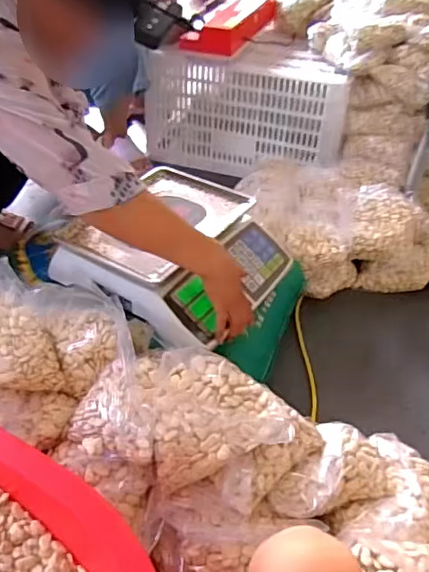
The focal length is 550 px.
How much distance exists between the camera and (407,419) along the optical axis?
1007 mm

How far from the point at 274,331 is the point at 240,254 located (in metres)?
0.161

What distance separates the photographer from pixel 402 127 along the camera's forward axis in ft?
4.536

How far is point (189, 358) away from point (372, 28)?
1051mm

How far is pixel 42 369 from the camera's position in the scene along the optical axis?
789mm

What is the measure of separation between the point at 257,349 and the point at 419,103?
82.5 cm

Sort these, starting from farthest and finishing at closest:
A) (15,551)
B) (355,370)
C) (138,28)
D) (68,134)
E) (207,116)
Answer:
(207,116)
(355,370)
(138,28)
(68,134)
(15,551)

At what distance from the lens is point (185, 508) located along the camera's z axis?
2.273ft

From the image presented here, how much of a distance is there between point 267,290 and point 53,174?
44.0 cm

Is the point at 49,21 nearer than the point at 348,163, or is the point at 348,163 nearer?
the point at 49,21

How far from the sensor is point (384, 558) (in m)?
0.642

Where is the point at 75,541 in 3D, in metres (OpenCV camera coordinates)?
(-0.167, 0.305, 0.629)

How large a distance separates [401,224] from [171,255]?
600 millimetres

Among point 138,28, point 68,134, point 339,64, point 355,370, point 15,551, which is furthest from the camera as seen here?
point 339,64

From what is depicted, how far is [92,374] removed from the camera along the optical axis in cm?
82.4

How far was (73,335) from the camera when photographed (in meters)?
0.844

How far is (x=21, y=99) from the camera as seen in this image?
78.7cm

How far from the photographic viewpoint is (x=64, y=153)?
770 mm

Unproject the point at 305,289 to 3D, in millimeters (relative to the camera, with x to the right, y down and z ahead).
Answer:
(194, 9, 1186)

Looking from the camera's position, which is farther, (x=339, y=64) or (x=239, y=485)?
(x=339, y=64)

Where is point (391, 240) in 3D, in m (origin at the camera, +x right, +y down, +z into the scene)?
(0.381, -0.097, 1.201)

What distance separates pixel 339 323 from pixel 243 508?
573mm

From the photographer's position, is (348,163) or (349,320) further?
(348,163)
